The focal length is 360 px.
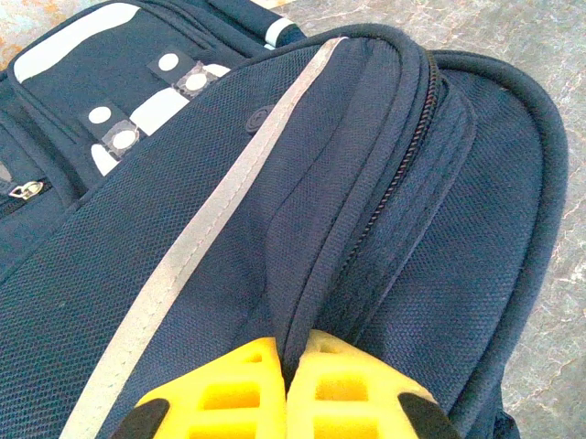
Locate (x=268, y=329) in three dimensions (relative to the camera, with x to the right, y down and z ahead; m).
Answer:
(-0.006, 0.032, 0.105)

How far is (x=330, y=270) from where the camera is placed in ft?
0.26

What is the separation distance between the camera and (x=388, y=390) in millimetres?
64

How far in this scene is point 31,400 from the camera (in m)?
0.11

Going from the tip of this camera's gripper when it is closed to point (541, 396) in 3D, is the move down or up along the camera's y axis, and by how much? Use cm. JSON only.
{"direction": "down", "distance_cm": 8.7}

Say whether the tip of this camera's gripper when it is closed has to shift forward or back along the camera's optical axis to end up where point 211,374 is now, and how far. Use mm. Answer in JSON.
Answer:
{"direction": "back", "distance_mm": 22}

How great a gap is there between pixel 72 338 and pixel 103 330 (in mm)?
10

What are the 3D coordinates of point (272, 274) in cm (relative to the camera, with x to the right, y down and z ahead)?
(-0.4, 1.5, 10.0)

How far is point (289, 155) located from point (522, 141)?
67mm

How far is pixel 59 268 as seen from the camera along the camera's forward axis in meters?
0.12

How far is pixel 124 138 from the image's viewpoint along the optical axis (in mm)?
264

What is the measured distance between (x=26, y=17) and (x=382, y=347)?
1.302ft

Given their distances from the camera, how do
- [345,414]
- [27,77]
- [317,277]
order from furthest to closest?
[27,77]
[317,277]
[345,414]

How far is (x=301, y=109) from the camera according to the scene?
0.12 m

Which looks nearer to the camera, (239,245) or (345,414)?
(345,414)

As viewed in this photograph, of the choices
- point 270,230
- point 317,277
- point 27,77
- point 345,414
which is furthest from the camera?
point 27,77

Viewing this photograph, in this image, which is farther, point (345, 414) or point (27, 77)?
point (27, 77)

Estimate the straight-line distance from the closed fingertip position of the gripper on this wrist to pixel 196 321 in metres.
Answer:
0.03

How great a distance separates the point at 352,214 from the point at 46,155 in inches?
11.05

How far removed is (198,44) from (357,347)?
11.39 inches

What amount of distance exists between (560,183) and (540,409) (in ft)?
0.76

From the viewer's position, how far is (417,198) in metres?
0.09

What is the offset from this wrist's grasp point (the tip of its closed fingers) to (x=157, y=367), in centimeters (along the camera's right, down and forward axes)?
(-4.0, 0.9, 1.3)

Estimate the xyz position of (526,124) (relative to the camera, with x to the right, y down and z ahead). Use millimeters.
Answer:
(67, -27, 101)

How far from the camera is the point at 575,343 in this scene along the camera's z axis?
25.8 centimetres

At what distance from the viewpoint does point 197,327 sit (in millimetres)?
110

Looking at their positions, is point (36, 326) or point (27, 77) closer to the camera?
point (36, 326)
